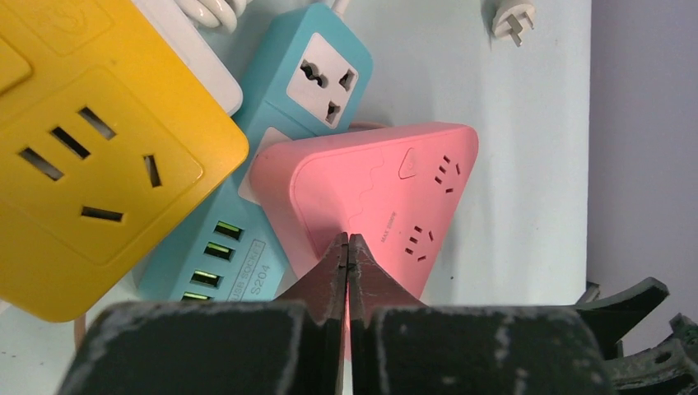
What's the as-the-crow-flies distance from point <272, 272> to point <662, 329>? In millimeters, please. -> 652
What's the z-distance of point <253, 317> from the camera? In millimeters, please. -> 33
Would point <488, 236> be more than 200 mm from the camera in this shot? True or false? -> True
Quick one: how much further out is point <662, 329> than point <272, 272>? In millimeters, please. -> 371
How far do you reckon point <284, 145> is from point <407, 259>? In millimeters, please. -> 87
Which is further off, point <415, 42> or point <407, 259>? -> point <415, 42>
